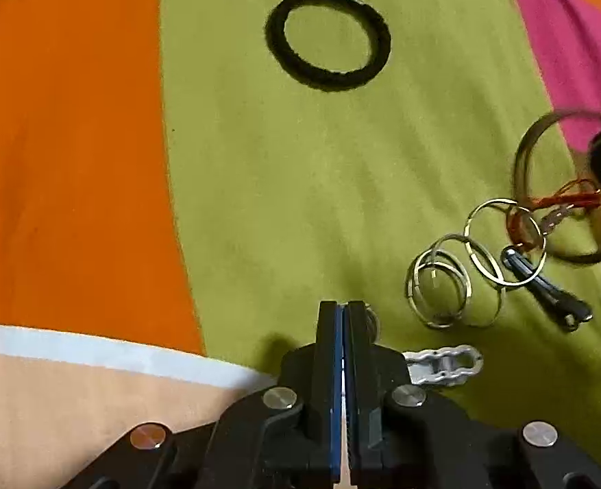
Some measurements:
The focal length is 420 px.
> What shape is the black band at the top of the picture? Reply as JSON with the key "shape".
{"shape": "ring"}
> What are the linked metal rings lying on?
The metal rings are lying on the green part of a colourful fabric.
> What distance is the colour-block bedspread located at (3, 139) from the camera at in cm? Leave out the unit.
11.6
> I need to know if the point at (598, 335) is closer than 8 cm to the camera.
No
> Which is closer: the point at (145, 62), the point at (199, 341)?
point at (199, 341)
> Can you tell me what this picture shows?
A black gripper reaches over a colourful fabric with a black band, some metal rings and a few other small items on it.
